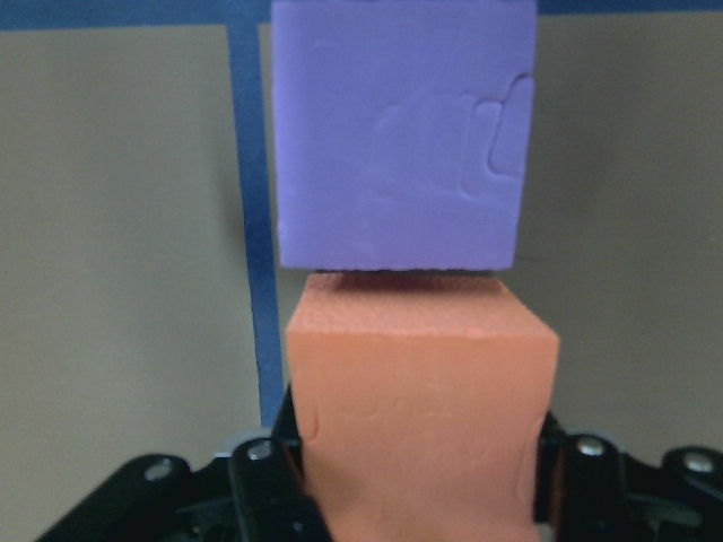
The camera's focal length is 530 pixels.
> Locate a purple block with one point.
(400, 134)
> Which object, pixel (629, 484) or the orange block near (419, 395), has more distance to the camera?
The orange block near (419, 395).
